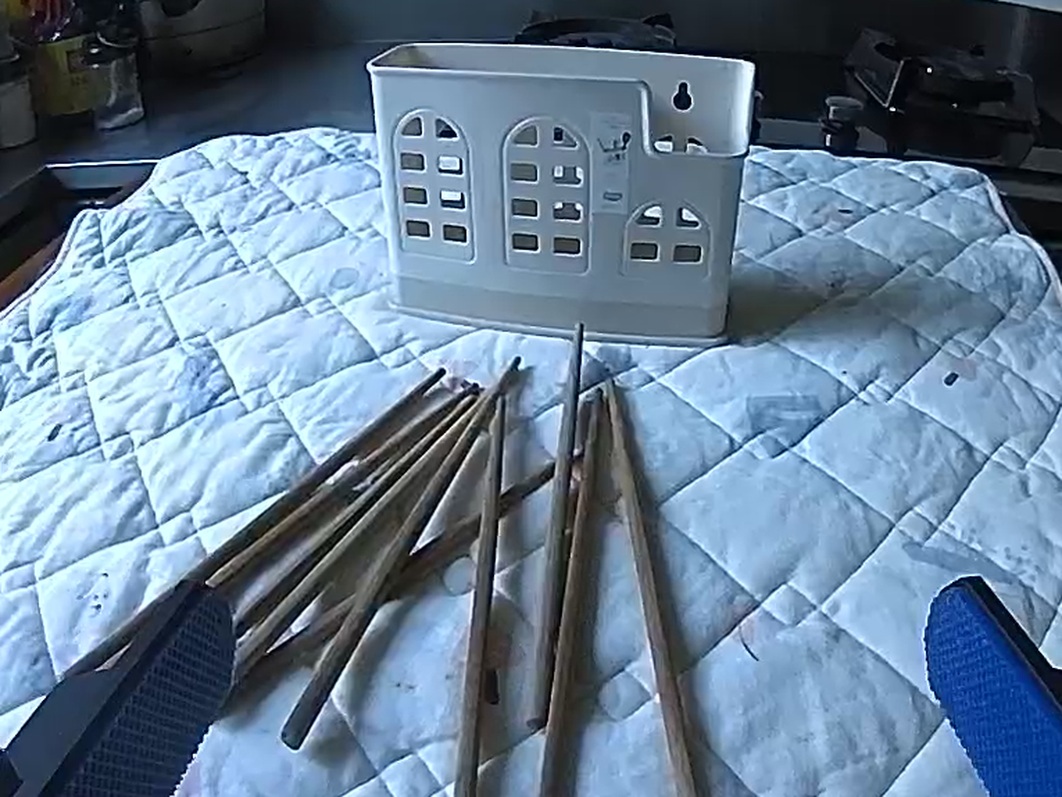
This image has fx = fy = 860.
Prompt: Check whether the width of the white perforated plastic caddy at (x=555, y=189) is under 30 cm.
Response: yep

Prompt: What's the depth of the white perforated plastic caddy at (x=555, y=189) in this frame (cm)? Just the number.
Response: 42.4

